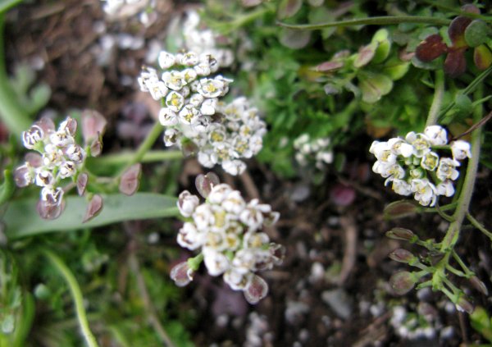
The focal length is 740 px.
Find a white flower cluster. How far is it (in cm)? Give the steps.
Pixel: (202, 111)
Edge pixels: (158, 58), (247, 157)
Size in pixels = sqrt((247 - 158)^2 + (157 - 58)^2) = 133 px
True size: about 2.6 cm
Distance from the camera = focal length * true size / size in pixels = 740 * 2.6 / 133 = 14.5 cm
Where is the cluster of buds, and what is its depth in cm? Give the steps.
Pixel: (226, 237)
Edge pixels: (197, 178), (266, 294)
Size in pixels = sqrt((266 - 197)^2 + (294 - 178)^2) = 135 px
True size: about 2.3 cm
Distance from the camera = focal length * true size / size in pixels = 740 * 2.3 / 135 = 12.6 cm
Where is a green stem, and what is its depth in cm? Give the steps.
Pixel: (369, 22)
Edge pixels: (280, 25), (449, 20)
Size in pixels = sqrt((449 - 280)^2 + (25 - 20)^2) = 169 px
True size: about 3.2 cm
Distance from the camera = focal length * true size / size in pixels = 740 * 3.2 / 169 = 14.0 cm
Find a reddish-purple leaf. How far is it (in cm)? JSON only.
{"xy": [430, 48], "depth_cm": 14.6}
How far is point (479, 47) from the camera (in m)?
0.145
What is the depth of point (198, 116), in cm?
14.1
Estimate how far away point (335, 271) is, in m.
0.192
